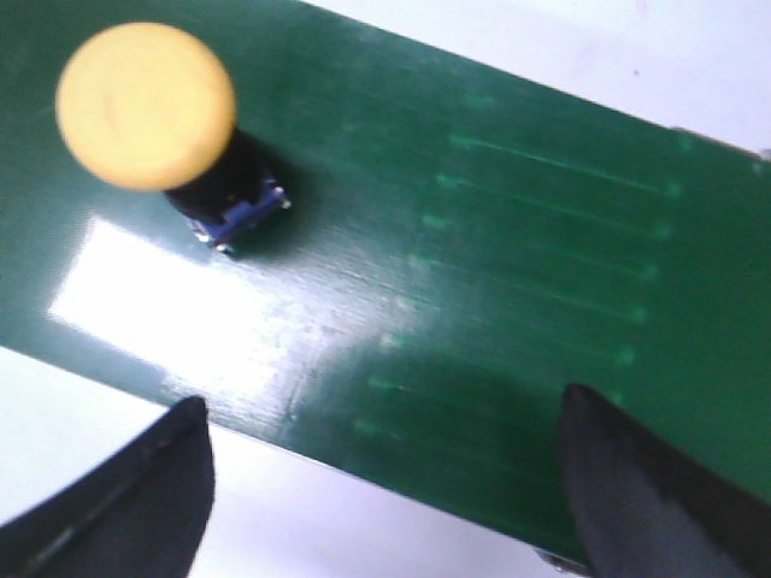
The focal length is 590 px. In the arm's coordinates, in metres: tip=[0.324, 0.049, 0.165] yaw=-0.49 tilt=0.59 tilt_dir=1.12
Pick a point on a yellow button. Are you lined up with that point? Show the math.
Yellow button: at (146, 107)
Where the gripper would land: (397, 427)
Offset right in the image ≈ -0.049 m
Offset up in the image ≈ 0.069 m
Image right, in the arm's axes = (cos(yaw), sin(yaw)) = (cos(-0.49), sin(-0.49)) = (0.882, -0.471)
Image up, in the arm's axes = (-sin(yaw), cos(yaw)) = (0.471, 0.882)
Move = offset right * image right + offset up * image up = -0.049 * (0.882, -0.471) + 0.069 * (0.471, 0.882) = (-0.011, 0.084) m
Target = tip + move = (0.324, 0.049) + (-0.011, 0.084) = (0.313, 0.133) m
Distance to move = sqrt((-0.011)^2 + 0.084^2) = 0.085 m
Lined up (within 0.02 m)? 0.085 >= 0.02, so no
